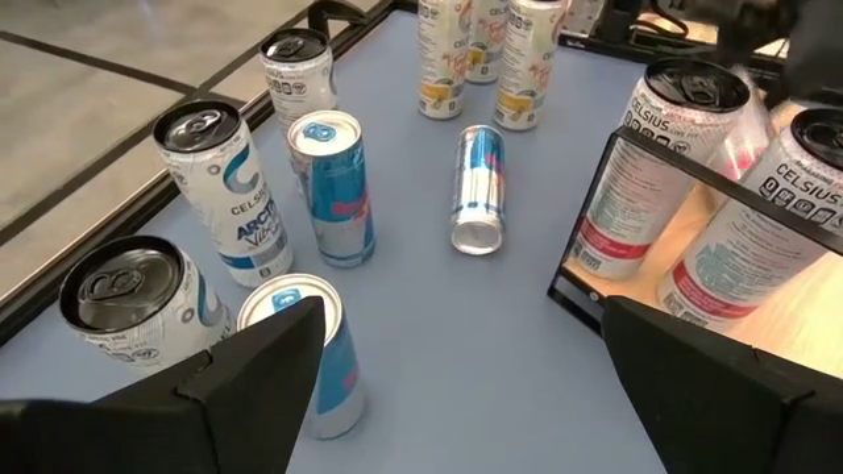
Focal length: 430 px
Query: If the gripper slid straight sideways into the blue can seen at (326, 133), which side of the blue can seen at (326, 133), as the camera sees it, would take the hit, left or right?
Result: Right
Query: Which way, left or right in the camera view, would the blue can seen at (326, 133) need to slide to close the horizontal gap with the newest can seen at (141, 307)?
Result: Left
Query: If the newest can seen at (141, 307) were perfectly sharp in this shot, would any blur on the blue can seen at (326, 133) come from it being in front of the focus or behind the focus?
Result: Behind the focus
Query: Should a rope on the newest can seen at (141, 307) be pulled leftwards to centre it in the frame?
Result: No
